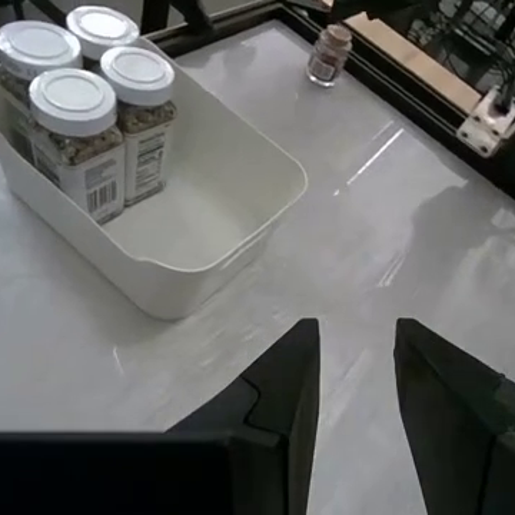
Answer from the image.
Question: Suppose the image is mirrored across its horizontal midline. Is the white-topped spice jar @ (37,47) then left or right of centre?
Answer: left

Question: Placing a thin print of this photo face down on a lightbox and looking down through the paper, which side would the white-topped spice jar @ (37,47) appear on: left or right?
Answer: right

